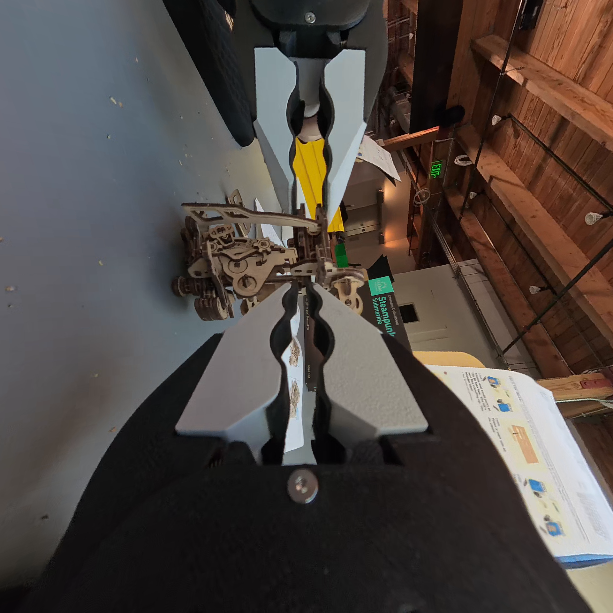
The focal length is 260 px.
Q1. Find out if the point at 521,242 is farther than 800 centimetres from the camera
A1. no

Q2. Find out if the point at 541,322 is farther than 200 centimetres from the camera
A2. yes

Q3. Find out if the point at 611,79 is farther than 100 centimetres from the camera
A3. yes

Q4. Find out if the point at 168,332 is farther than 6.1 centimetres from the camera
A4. yes

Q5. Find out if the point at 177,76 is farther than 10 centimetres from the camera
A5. yes

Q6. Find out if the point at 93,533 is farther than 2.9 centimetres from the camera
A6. yes

